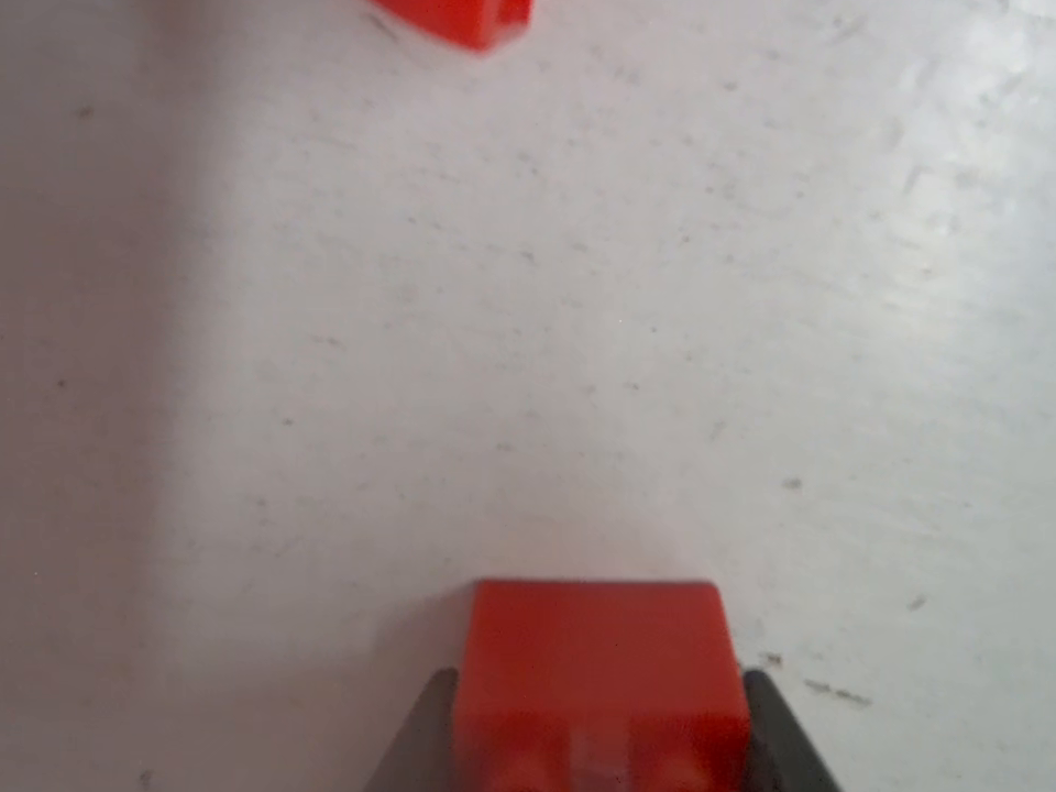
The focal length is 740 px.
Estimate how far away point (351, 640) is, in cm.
9.7
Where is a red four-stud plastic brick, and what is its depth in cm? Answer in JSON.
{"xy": [598, 694], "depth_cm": 7.8}
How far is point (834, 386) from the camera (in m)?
0.09
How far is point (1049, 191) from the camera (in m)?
0.08
